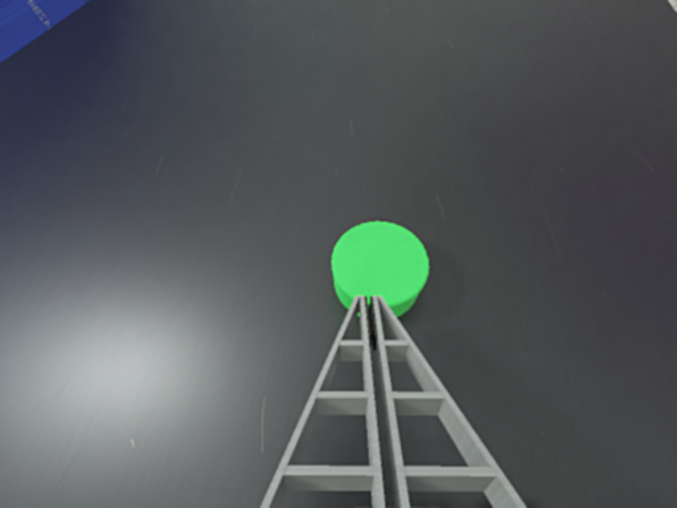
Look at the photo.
which way to nudge the arm for the spot at pixel (x=179, y=101), left or right
Tell me briefly.

From what I can see, left.

How far sideways must you move the gripper to be aligned with the cylinder near (x=380, y=265)? [mm] Tell me briefly.

7 millimeters to the right, roughly.

gripper axis vs the spot at pixel (x=316, y=110): inside 30 millimeters? Reply YES or NO.

NO.

What's the horizontal offset of the spot at pixel (x=656, y=278) from the tool tip in this view? [mm] Tell me briefly.

Around 150 millimeters to the right.

